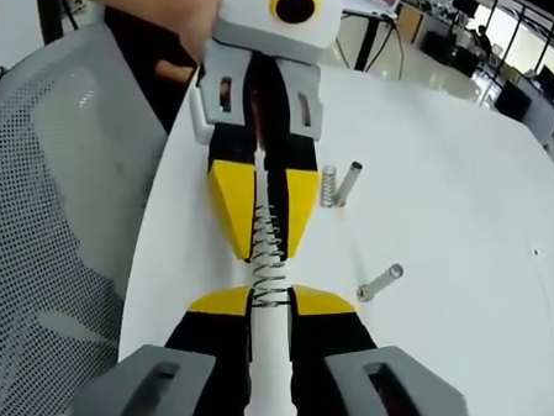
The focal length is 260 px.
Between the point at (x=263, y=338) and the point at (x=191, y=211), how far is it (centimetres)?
13.9 centimetres.

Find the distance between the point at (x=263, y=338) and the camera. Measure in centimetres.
19.1 centimetres.

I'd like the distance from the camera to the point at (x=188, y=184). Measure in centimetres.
26.9 centimetres.

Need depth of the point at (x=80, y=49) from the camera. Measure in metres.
0.160 metres.

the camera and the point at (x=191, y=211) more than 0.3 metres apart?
No.

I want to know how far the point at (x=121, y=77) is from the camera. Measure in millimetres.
224 millimetres.

